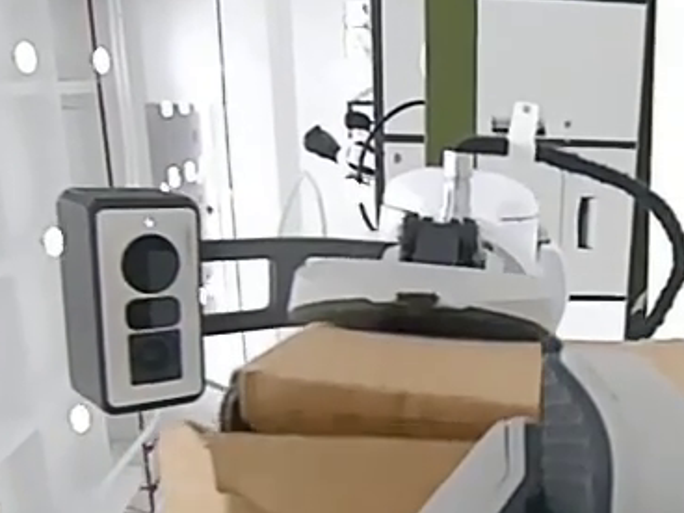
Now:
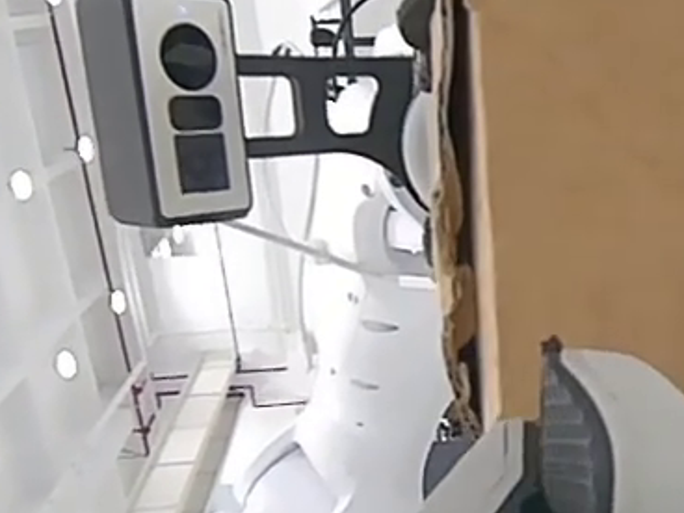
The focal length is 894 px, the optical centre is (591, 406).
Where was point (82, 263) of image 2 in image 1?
hidden
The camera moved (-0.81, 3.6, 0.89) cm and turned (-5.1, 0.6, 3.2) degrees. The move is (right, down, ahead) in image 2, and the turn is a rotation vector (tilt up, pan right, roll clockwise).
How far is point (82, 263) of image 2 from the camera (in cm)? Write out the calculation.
In image 1: hidden, so can't triangulate
Estimated depth ≈ 573.3 cm
